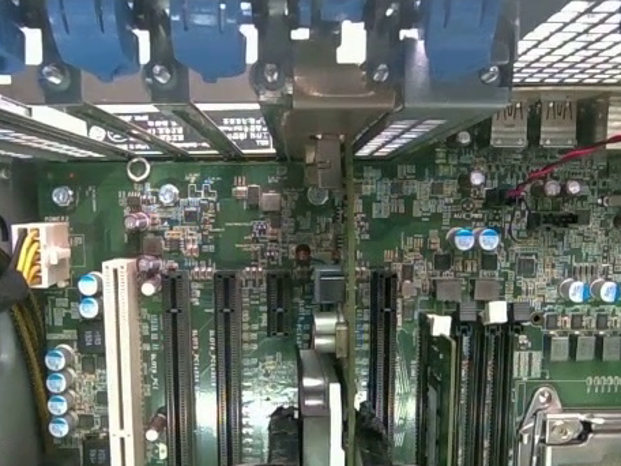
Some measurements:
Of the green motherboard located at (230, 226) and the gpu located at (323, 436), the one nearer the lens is the gpu.
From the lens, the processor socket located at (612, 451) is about 21.3 cm away.
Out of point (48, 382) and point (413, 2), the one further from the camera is point (48, 382).
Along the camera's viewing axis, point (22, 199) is 20.6 cm out.
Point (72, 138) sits 15.5 cm from the camera.
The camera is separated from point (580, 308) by 21.5 cm.
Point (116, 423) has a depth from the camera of 19.9 cm.
